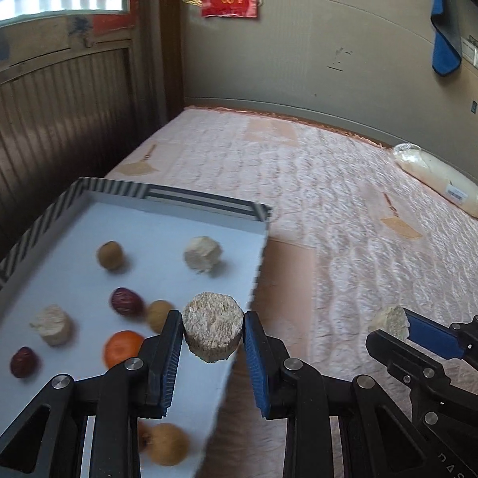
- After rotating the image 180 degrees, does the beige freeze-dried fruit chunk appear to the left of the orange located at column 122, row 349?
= yes
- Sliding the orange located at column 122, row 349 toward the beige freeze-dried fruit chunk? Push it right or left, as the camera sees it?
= right
